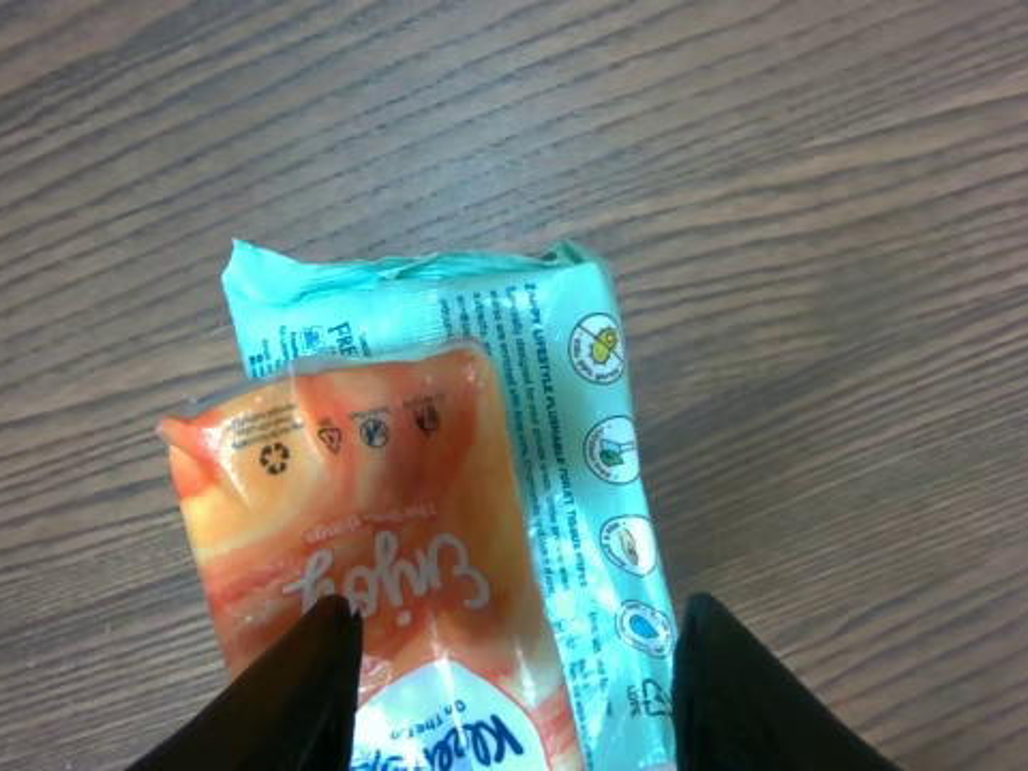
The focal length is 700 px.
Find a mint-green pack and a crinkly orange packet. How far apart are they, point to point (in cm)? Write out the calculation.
Mint-green pack: at (532, 307), depth ≈ 12.2 cm
Crinkly orange packet: at (345, 474), depth ≈ 10.3 cm
Offset across the image ≈ 3.9 cm
Depth offset = 12.2 − 10.3 = 1.9 cm
Distance = √(offset across the image² + depth offset²) = √(3.9² + 1.9²) = 4.3 cm
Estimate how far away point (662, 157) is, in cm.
23.6
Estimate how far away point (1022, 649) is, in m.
0.26
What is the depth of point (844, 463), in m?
0.25
